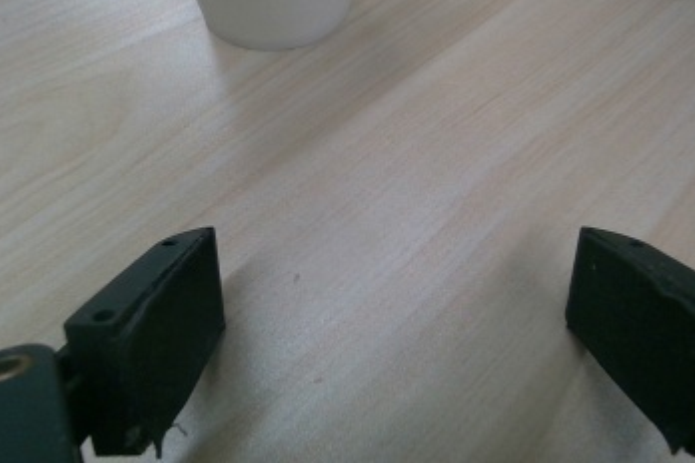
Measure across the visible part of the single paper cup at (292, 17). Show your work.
Real span ≈ 5.4 cm
Edges: (204, 17), (344, 17)
Span in the image = 344 - 204 = 140 px
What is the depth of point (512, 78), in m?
0.150
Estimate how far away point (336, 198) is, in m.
0.126
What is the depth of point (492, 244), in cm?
11.6
